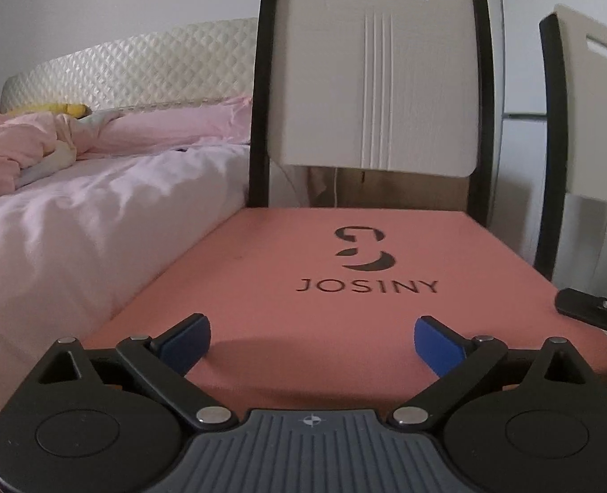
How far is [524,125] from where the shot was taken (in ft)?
3.23

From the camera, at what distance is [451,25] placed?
0.36 meters

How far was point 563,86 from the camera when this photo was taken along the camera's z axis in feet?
1.15

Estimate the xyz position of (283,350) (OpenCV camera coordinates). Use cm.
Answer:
(-0.9, 4.6, 14.5)

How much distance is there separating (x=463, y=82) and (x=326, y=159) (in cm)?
22.7

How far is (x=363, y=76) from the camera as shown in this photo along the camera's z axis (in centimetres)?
40.2

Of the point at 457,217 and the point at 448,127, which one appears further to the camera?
the point at 448,127

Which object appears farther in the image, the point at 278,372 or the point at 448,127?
the point at 448,127

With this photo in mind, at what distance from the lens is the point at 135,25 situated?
1.12 meters

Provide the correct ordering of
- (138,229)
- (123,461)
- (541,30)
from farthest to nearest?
1. (541,30)
2. (138,229)
3. (123,461)

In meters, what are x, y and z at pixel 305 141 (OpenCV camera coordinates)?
(0.003, -0.140, 0.433)

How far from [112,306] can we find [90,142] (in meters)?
0.86

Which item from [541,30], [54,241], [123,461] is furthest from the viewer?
[541,30]

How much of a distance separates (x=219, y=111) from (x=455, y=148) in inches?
26.85

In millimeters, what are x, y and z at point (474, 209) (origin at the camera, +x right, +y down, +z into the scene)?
(239, -52, 425)

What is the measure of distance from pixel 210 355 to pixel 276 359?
29mm

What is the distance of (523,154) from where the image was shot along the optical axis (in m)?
1.01

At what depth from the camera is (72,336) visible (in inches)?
5.70

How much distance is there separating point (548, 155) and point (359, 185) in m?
0.52

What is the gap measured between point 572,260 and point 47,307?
107.5 cm

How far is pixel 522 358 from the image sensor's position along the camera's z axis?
0.261ft

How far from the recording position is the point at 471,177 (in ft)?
1.38

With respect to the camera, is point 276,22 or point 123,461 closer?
point 123,461
